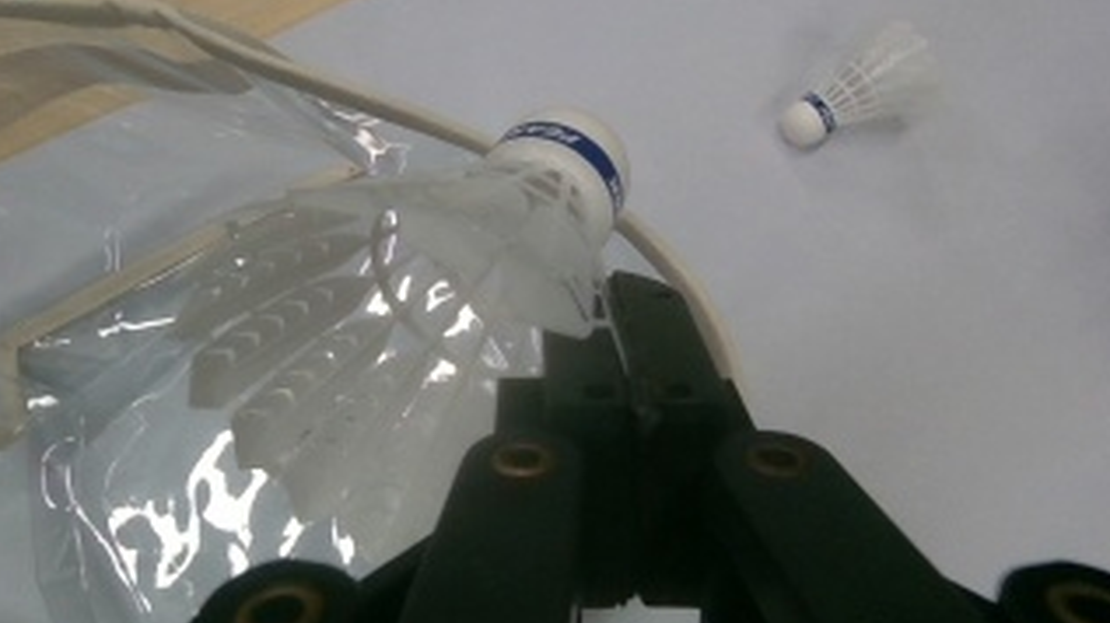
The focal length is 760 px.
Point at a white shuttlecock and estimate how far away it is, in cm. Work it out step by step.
Pixel: (880, 82)
Endpoints: (836, 67), (880, 117)
Span in pixels = sqrt((880 - 836)**2 + (117 - 67)**2) = 67 px
Real span ~ 3.8 cm
Distance from the camera = focal length * real span / span in pixels = 760 * 3.8 / 67 = 43.1 cm
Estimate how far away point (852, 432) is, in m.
0.401
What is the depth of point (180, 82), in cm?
25.4
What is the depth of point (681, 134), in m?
0.432
